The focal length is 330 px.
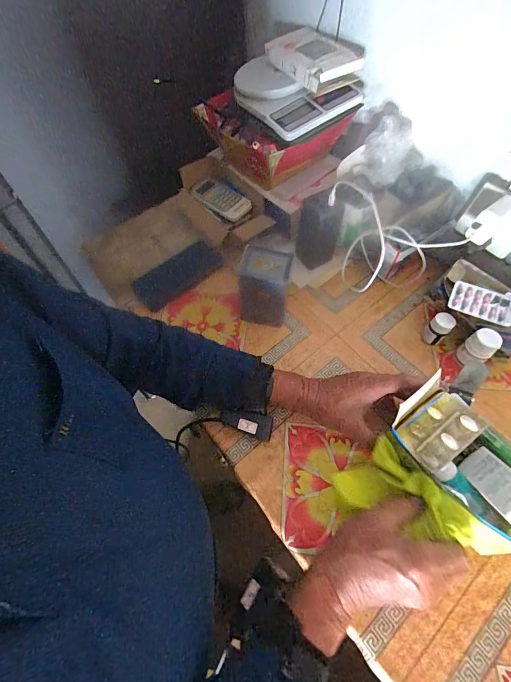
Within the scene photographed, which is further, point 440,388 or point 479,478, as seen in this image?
point 440,388

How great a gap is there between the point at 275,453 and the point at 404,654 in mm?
238

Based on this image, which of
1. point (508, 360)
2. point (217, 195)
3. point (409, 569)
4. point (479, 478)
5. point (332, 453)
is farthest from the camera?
point (217, 195)

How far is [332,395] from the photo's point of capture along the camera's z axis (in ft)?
1.435

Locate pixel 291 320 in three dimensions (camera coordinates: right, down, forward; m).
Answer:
(0.060, -0.037, 0.573)

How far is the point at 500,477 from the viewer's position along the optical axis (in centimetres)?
36.0

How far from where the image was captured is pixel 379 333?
557 mm

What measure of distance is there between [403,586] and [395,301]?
1.347 feet

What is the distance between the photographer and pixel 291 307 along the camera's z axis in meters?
0.584

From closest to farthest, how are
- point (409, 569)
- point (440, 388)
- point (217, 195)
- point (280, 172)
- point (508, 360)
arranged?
1. point (409, 569)
2. point (440, 388)
3. point (508, 360)
4. point (280, 172)
5. point (217, 195)

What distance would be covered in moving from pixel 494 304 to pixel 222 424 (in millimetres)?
436

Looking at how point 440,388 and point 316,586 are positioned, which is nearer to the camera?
point 316,586

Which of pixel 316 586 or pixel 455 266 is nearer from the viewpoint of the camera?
pixel 316 586

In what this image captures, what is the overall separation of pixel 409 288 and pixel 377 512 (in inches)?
15.15

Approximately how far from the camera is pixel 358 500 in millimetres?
397

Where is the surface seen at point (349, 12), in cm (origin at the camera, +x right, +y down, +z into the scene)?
(14.9, -52.3, 50.9)

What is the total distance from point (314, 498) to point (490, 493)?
0.630 ft

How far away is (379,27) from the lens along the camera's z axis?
19.67 inches

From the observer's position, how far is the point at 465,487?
0.379 meters

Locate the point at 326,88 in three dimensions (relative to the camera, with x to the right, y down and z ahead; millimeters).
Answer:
(111, -399, 511)

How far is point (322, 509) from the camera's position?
1.440 ft

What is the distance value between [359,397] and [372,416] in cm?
8.6

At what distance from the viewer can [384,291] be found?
0.598 meters
